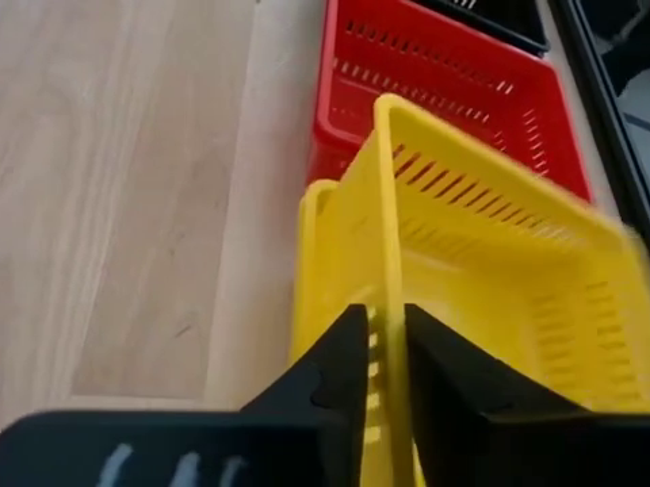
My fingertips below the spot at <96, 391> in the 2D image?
No.
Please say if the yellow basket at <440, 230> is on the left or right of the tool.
Right.
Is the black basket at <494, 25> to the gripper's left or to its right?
Right.
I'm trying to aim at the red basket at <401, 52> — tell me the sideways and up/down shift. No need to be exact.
Right by 3 centimetres / up by 7 centimetres.
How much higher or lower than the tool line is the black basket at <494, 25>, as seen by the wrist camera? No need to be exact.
Up by 9 centimetres.
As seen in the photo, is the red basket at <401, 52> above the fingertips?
Yes.
